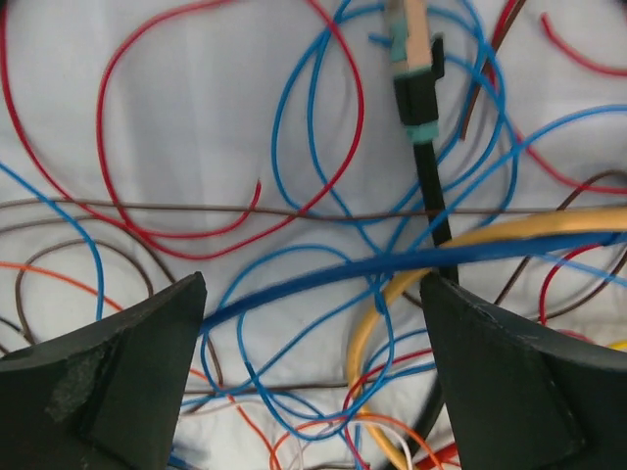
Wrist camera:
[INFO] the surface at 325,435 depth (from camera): 0.184 m
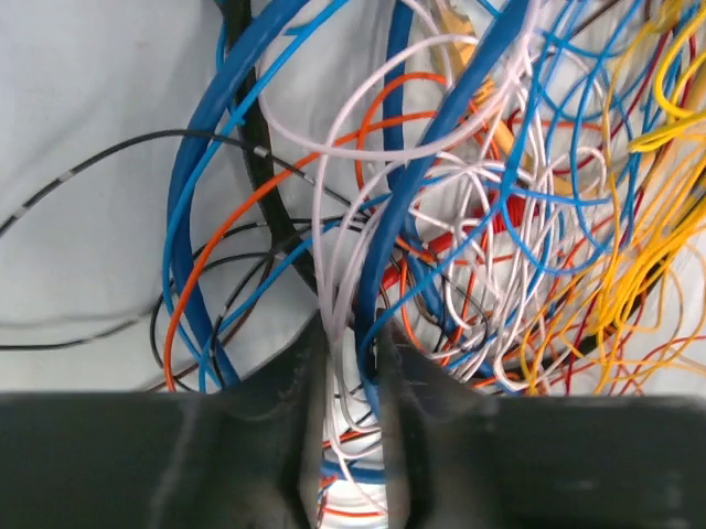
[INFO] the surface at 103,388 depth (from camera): 0.132 m
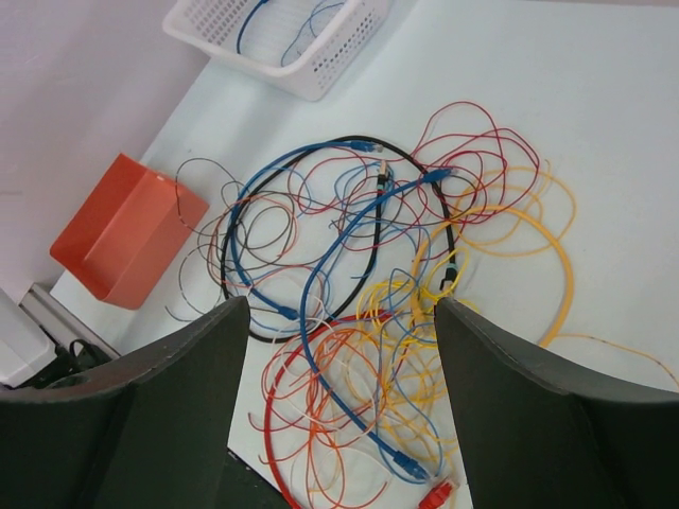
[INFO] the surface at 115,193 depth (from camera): 0.684 m
